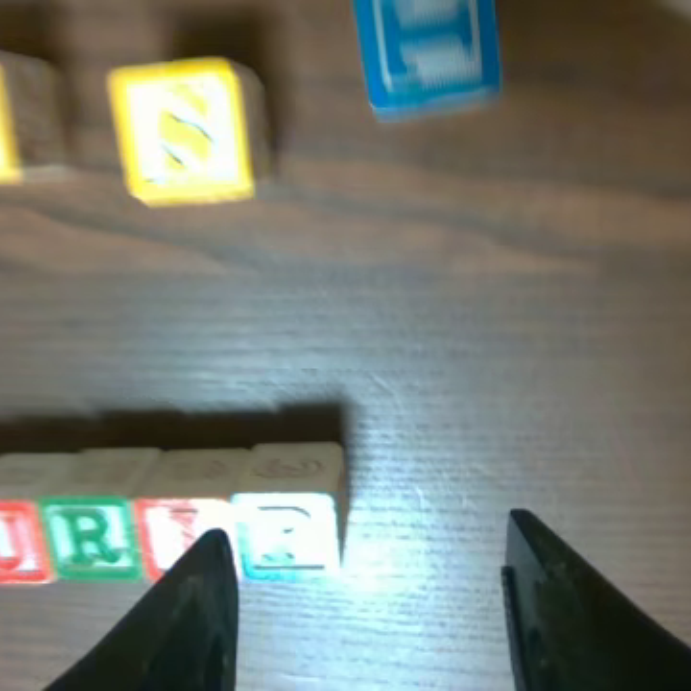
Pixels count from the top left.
<question>Relative to the red-faced cube at (189, 486), is the camera's pointing error a rightward one?</question>
<answer>yes</answer>
<question>If this image were a map with north pointing up, which of the red-faced cube at (189, 486) or the block at (189, 102) would lie further north?</question>
<answer>the block</answer>
<question>A puck slides from the block at (189, 102) horizontally toward the left border of the image. Will it go over the image's central vertical line?</question>
<answer>no</answer>
<question>Annotating this image, I draw a line starting at the gripper and ending at the red-faced cube at (189, 486). Does it head right or left?</question>
<answer>left</answer>
